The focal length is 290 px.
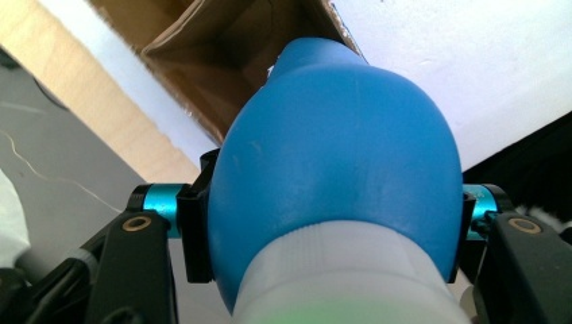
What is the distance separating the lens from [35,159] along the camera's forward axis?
3.770 feet

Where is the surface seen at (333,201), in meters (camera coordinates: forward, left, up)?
(0.071, -0.012, -0.010)

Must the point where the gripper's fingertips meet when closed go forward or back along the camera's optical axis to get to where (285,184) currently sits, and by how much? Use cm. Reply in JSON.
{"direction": "back", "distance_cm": 4.0}

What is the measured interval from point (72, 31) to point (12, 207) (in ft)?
4.401

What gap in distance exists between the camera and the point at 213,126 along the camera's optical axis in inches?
7.23

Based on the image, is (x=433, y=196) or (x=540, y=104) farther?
(x=540, y=104)

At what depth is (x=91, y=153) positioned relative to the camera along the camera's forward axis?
1.132m

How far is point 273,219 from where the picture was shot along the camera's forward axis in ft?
0.237

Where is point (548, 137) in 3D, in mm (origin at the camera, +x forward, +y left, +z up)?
(380, -342, 33)

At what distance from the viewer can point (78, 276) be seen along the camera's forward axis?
0.073m

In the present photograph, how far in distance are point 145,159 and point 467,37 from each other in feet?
1.303

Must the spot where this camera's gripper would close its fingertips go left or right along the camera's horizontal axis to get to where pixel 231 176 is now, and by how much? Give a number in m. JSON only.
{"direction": "left", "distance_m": 0.024}

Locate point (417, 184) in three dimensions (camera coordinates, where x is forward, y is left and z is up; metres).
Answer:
(0.074, -0.033, -0.006)

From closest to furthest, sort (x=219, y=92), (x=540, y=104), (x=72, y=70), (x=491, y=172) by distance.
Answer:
(x=219, y=92) < (x=540, y=104) < (x=72, y=70) < (x=491, y=172)

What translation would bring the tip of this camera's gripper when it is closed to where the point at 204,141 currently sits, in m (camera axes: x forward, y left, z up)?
(0.247, 0.110, 0.033)

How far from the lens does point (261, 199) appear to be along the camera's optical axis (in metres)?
0.074

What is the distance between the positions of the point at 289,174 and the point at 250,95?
23.4 cm

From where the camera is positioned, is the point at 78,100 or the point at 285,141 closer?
the point at 285,141

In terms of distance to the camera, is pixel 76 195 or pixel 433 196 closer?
pixel 433 196

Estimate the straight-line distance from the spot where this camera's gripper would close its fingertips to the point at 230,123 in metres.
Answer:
0.112

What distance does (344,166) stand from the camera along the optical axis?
2.84 inches

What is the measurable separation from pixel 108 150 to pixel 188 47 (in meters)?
1.073

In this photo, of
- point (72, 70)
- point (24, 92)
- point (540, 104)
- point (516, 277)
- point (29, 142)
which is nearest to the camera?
point (516, 277)

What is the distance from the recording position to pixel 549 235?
7.5 cm

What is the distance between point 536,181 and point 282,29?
406mm

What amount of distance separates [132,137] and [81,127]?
0.927 metres

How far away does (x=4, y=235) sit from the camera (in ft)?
4.214
